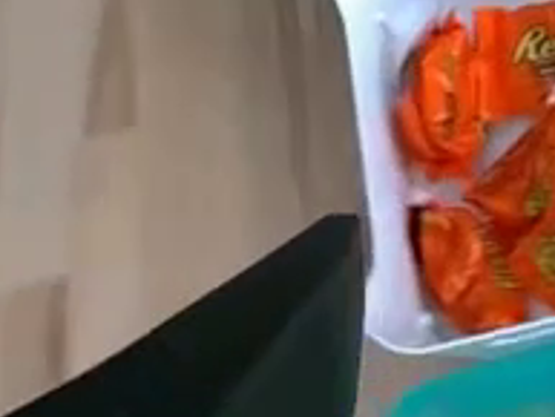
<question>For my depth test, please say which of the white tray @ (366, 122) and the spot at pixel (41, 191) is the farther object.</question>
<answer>I'd go with the spot at pixel (41, 191).</answer>
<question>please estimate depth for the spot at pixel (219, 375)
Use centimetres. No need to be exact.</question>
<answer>Depth: 7 cm.</answer>
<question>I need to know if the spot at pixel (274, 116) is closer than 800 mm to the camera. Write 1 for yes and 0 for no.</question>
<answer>1</answer>
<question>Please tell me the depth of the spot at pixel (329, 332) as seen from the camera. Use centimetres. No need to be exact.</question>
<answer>It's 9 cm away.</answer>
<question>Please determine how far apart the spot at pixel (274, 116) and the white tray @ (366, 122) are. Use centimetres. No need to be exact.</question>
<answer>approx 9 cm</answer>
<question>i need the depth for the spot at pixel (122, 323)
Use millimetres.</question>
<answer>The depth is 473 mm.</answer>
